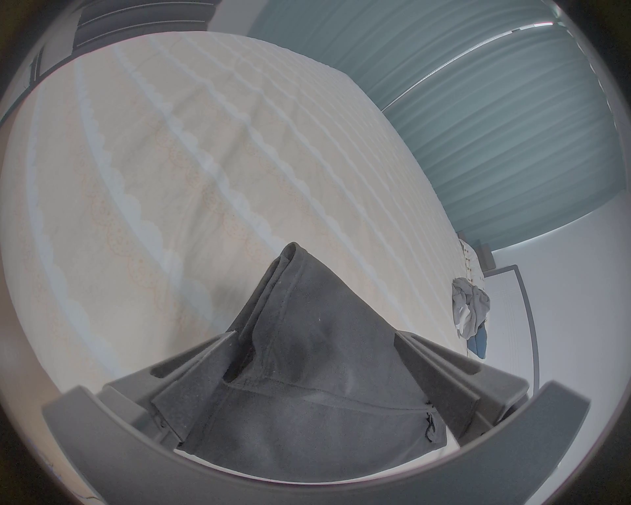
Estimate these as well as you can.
Need depth of the surface at (207, 276) from the camera. (Unit: cm) Answer in a sentence.
From the lens, the surface at (207, 276) is about 11.1 centimeters away.
How far is the surface at (423, 114) from where the picture was taken in cm? Answer in a sentence.
The camera is separated from the surface at (423, 114) by 83.7 centimeters.
Which lies at the greater depth: the surface at (315, 153) or the surface at (259, 229)? Answer in a sentence.
As for the surface at (315, 153) and the surface at (259, 229), the farther away is the surface at (315, 153).
please estimate depth for the surface at (422, 204)
(Unit: cm) Answer in a sentence.
The surface at (422, 204) lies at roughly 56.3 centimeters from the camera.
I want to know how far the surface at (317, 155) is from the camera. (Unit: cm) Answer in a sentence.
The range from the camera to the surface at (317, 155) is 23.7 centimeters.
How far off is the surface at (299, 130) from the surface at (422, 204) in cm? Answer in a sentence.
From the surface at (422, 204) to the surface at (299, 130) it is 54.3 centimeters.
Estimate depth: the surface at (299, 130). (Unit: cm) Answer in a sentence.
In this image, the depth of the surface at (299, 130) is roughly 23.0 centimeters.
Give an estimate of the distance between the surface at (423, 114) and the surface at (259, 229). (Unit: cm) Answer in a sentence.
A string stretched from the surface at (423, 114) to the surface at (259, 229) would measure 139.7 centimeters.
